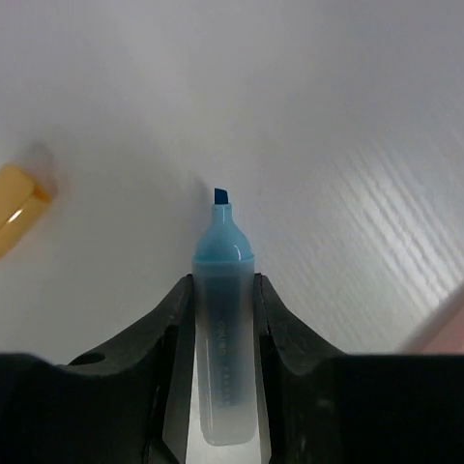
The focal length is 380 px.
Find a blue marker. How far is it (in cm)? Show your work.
Position in the image: (223, 260)
Endpoints: (221, 189), (226, 444)
Apparent span = sqrt((226 - 221)^2 + (444 - 189)^2) = 255 px
Actual span: about 10.2 cm
Distance from the camera = focal length * actual span / apparent span = 380 * 10.2 / 255 = 15.2 cm
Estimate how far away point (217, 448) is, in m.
0.17
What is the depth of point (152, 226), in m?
0.16
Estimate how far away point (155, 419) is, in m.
0.07
